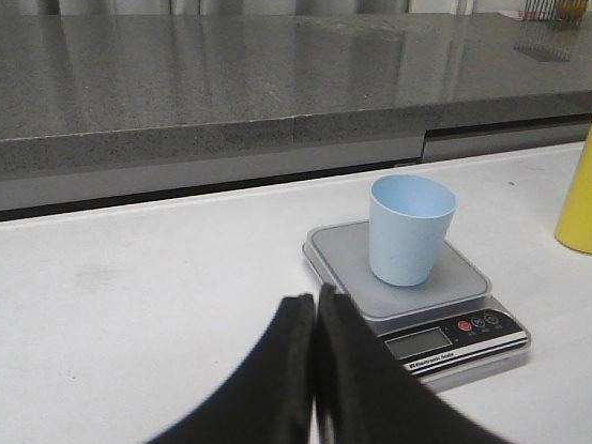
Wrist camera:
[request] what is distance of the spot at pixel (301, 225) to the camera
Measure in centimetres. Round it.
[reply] Roughly 62 cm
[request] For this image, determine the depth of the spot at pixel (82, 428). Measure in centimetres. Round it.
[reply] Roughly 38 cm
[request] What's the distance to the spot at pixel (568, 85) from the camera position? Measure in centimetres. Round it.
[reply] Roughly 83 cm
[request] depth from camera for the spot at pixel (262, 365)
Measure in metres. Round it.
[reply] Roughly 0.09 m
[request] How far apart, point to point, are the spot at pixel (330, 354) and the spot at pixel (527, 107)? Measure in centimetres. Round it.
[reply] Roughly 80 cm
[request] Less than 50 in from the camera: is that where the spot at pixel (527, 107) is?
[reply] Yes
